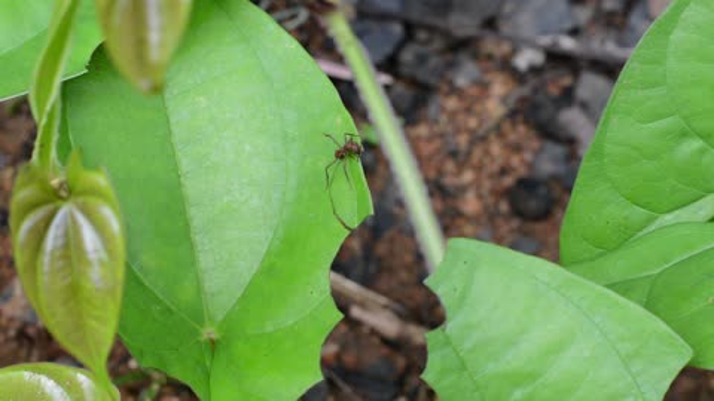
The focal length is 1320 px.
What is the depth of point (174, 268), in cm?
24.4
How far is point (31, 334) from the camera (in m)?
0.32
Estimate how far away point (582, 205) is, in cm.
25.6
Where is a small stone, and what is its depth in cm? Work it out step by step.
Position in the image: (380, 37)
Endpoints: (354, 27), (397, 45)
Size in pixels = √((397 - 354)² + (45 - 27)²) = 47 px
Physical size ≈ 1.3 cm
Distance = focal length × physical size / size in pixels = 1320 × 1.3 / 47 = 36.5 cm
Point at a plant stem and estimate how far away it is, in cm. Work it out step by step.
Position in the image: (390, 138)
Endpoints: (336, 8), (441, 260)
Size in pixels = √((441 - 336)² + (260 - 8)²) = 273 px
Physical size ≈ 6.2 cm
Distance = focal length × physical size / size in pixels = 1320 × 6.2 / 273 = 30.0 cm
